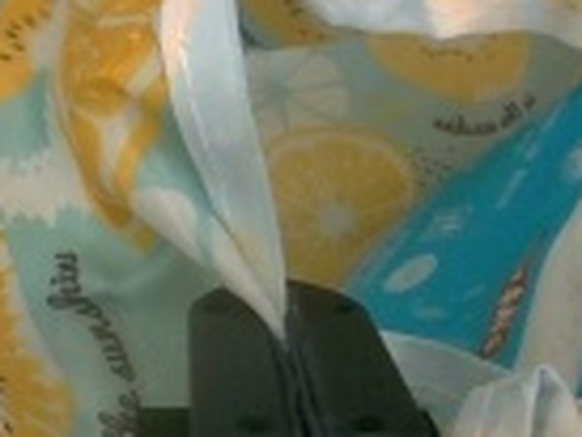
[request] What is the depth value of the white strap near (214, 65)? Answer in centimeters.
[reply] 10 centimeters
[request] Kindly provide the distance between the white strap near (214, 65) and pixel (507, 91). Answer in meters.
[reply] 0.09 meters
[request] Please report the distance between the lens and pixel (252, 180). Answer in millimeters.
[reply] 98 millimeters
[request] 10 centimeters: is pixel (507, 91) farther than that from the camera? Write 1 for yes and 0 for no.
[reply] 1
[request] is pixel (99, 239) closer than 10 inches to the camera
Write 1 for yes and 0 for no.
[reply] 1
